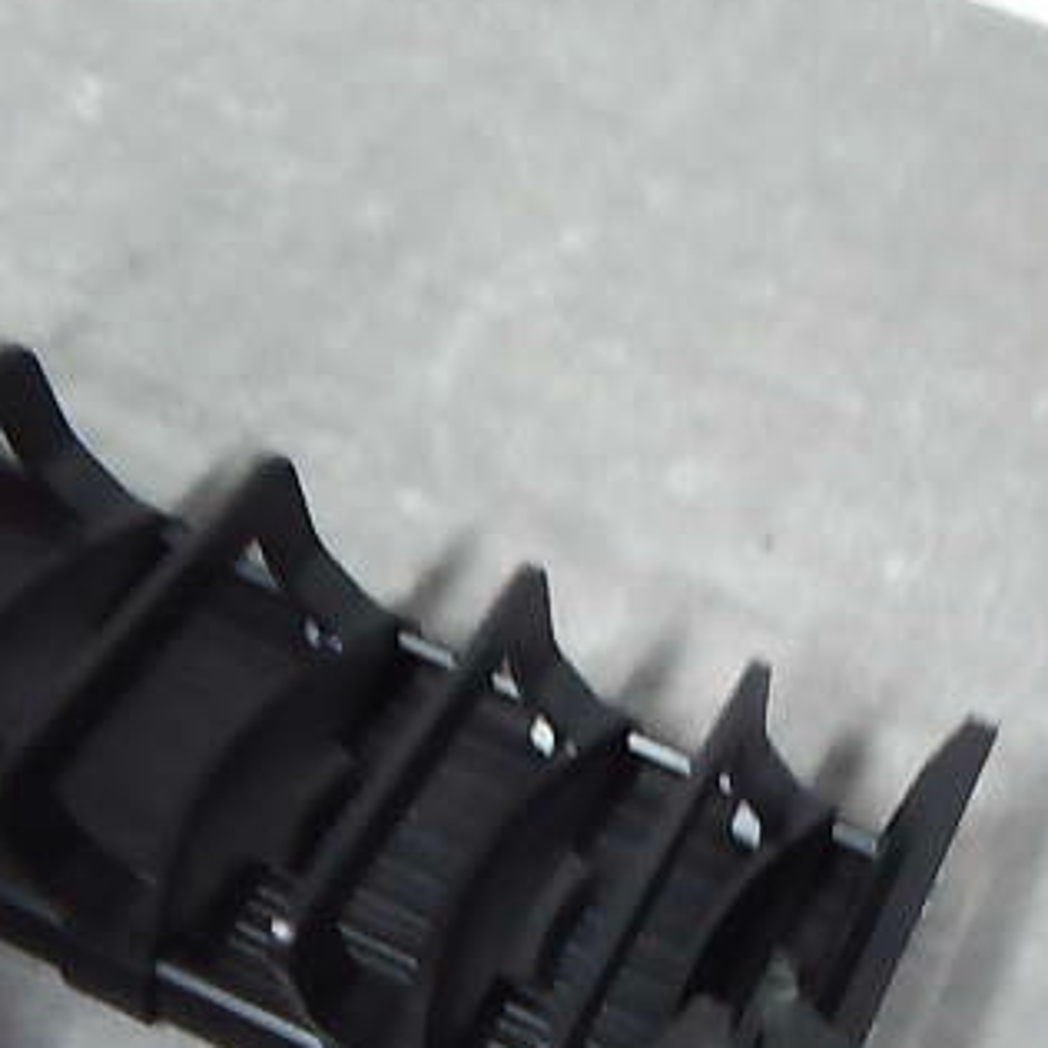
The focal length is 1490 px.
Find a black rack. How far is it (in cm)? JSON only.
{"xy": [97, 724], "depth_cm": 31.7}
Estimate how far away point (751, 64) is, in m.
0.56
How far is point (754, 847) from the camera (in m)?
0.37
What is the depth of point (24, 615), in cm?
35.1
